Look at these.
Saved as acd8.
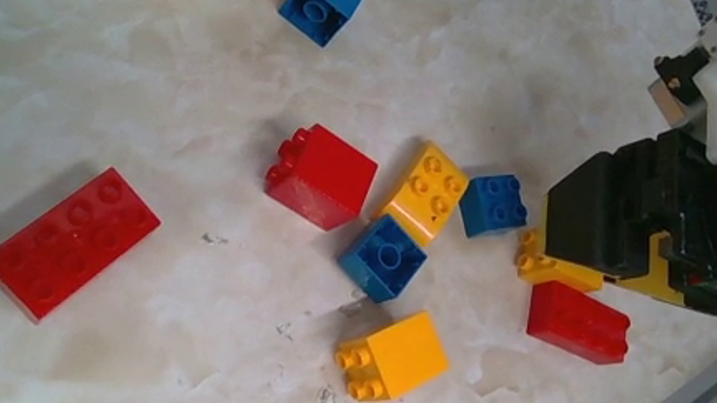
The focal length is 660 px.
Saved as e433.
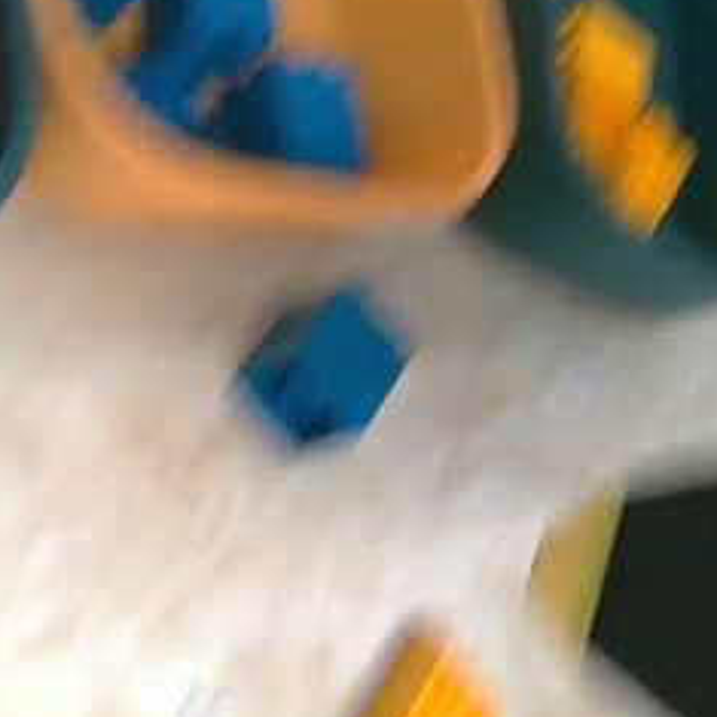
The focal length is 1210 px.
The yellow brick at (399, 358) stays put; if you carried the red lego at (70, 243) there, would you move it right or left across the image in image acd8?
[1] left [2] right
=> [2]
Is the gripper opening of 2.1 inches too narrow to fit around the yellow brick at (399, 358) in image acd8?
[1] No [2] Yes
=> [1]
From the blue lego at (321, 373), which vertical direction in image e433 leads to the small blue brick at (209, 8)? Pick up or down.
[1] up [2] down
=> [1]
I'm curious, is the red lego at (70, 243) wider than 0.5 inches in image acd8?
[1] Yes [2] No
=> [1]
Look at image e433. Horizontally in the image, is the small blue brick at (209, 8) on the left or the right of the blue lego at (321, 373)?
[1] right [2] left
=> [2]
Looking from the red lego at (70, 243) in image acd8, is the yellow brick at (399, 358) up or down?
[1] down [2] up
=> [1]
